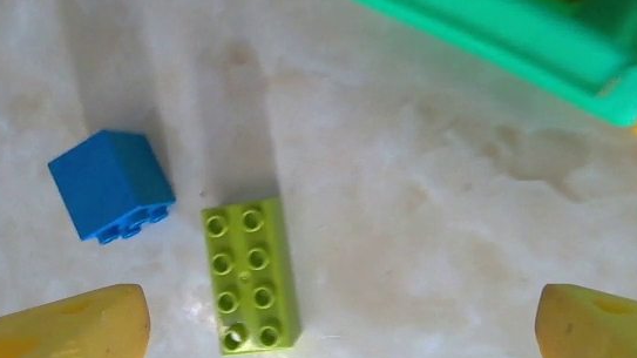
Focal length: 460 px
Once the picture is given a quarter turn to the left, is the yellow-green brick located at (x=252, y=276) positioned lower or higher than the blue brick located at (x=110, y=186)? higher
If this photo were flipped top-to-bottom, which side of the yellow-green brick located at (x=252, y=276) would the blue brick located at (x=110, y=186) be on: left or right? left
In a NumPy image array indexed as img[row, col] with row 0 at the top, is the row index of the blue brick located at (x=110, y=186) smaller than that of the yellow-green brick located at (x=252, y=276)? yes
